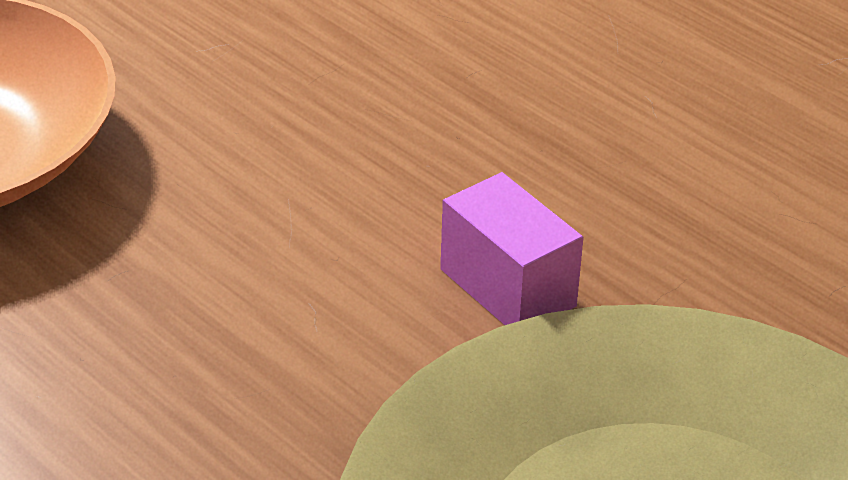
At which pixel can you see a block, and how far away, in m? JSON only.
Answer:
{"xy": [510, 251], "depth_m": 0.701}

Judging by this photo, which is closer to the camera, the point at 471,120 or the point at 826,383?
the point at 826,383

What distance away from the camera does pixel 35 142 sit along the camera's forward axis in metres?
0.80

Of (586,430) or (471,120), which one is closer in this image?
(586,430)

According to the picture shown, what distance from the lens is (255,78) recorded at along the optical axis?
840 millimetres

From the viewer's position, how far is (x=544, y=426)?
2.211ft

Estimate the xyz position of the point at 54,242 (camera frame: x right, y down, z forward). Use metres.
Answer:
(-0.145, 0.001, 0.754)

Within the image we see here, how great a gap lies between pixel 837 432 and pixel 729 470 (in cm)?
4.1

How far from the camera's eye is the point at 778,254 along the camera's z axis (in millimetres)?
757

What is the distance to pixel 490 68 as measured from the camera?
850mm

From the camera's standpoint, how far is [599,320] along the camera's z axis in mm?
701

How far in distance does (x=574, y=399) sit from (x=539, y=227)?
0.226 feet

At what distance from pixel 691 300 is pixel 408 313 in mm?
109

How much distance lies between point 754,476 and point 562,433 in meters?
0.07

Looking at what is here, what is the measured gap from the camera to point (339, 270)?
0.74 m

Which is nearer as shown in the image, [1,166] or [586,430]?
[586,430]

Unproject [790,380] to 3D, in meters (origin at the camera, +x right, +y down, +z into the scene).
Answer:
(0.131, 0.050, 0.684)

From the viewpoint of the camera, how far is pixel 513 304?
27.99 inches
